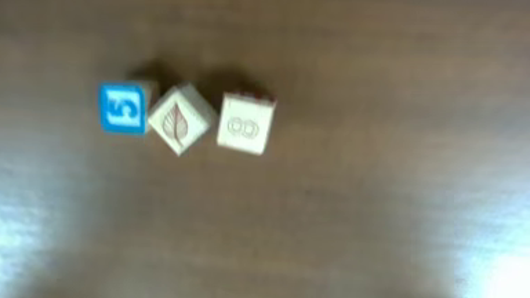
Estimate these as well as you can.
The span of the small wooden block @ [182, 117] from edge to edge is 0.038 metres.
